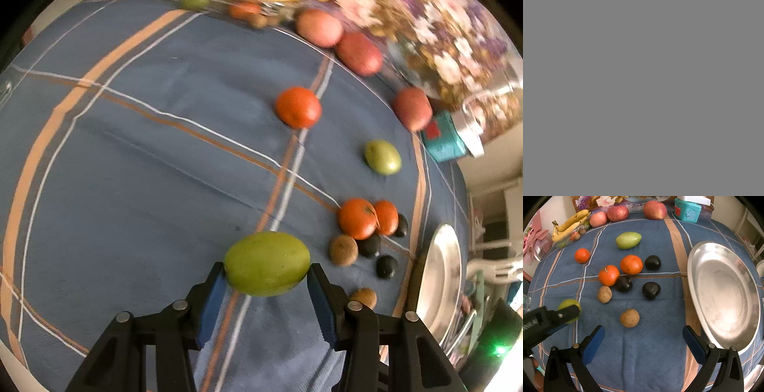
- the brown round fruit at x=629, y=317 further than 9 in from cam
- nope
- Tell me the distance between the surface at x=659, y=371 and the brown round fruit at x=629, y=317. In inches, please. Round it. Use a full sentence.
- The straight-line distance between the surface at x=659, y=371 and the brown round fruit at x=629, y=317 is 4 in.
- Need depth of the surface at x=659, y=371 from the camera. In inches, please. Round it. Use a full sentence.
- The surface at x=659, y=371 lies at roughly 4 in from the camera.
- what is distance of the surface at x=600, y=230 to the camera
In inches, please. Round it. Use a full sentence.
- The surface at x=600, y=230 is at a depth of 8 in.
